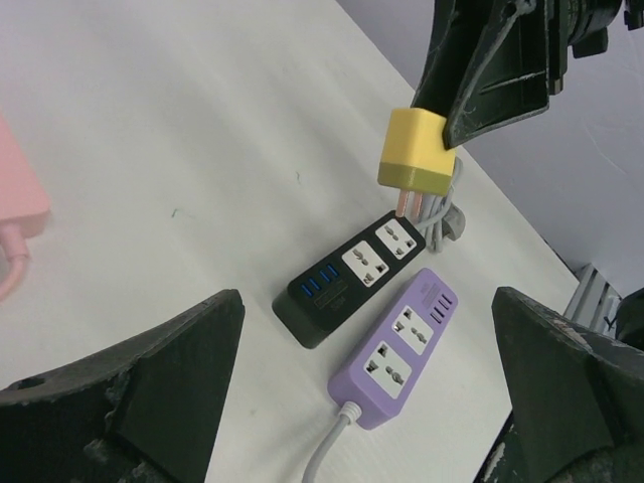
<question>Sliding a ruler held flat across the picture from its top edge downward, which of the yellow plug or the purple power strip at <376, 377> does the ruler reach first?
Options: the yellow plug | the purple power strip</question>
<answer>the yellow plug</answer>
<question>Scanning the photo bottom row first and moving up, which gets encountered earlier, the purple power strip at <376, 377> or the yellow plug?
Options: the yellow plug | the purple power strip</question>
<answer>the purple power strip</answer>
